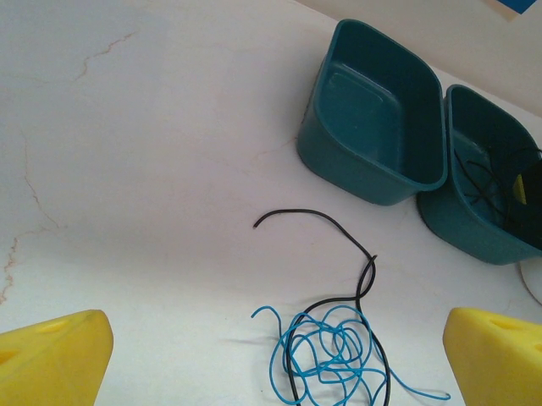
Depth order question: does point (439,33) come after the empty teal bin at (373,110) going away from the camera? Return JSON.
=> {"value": true}
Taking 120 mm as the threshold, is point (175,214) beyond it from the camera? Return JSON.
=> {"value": true}
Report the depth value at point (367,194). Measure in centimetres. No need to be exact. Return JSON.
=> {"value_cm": 36}
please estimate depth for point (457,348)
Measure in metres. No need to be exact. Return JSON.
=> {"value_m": 0.09}
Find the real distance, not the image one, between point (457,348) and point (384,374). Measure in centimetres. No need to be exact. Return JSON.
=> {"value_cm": 21}
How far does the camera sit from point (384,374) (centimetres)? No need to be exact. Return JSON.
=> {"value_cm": 26}
